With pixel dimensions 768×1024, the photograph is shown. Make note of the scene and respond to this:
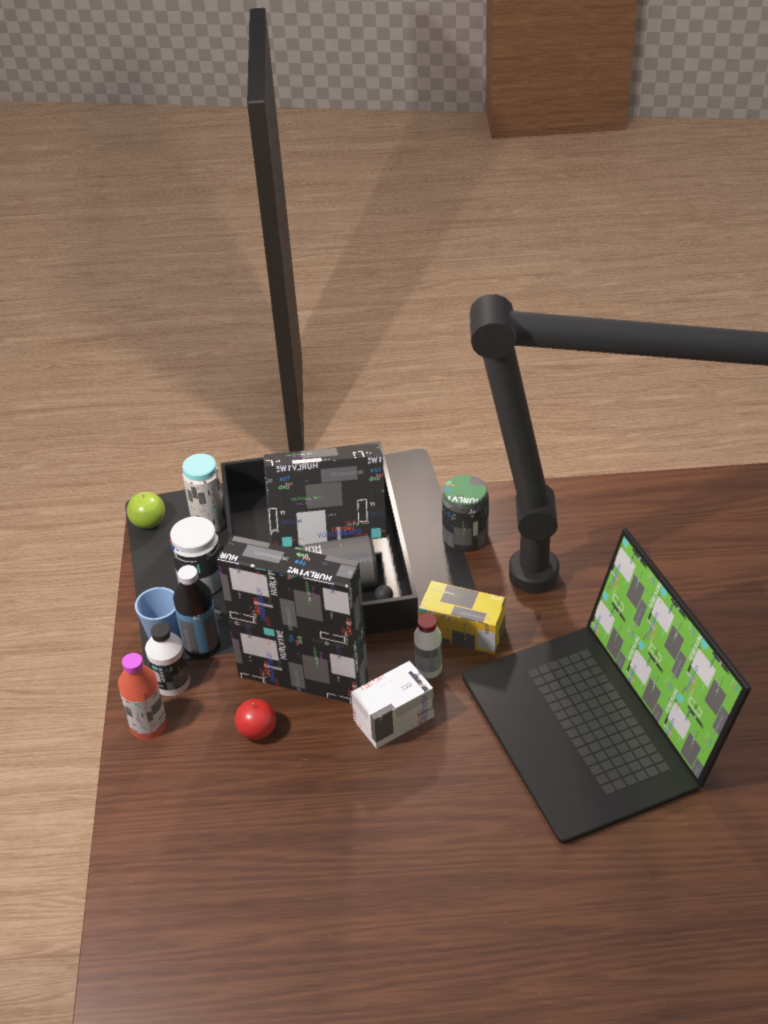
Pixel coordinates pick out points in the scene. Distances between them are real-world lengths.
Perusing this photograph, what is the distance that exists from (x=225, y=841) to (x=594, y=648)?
0.680 metres

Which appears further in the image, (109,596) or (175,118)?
(175,118)

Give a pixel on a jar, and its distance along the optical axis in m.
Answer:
[204, 489], 2.507 m

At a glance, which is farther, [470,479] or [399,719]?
[470,479]

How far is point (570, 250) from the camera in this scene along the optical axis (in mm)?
4507

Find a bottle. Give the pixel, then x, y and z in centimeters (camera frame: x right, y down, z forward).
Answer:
[196,615], at (-30.4, 16.8, 230.3)

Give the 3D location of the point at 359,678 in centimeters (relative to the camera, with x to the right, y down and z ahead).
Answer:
(-3.9, 26.6, 227.2)

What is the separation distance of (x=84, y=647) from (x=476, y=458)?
115.5cm

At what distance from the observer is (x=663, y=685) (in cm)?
219.5

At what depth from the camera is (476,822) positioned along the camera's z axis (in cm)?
212.8

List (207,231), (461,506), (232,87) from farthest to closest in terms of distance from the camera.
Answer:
(232,87), (207,231), (461,506)

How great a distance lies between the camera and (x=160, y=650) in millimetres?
2259

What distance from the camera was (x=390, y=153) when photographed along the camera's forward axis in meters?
4.981

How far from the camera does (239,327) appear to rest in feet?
14.078

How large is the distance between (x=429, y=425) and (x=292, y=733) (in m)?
1.792

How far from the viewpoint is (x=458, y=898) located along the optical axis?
6.686 feet

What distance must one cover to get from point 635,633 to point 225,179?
122.94 inches

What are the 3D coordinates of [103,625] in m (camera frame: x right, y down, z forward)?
(-0.682, 0.276, 3.451)

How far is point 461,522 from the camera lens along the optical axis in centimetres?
247.7
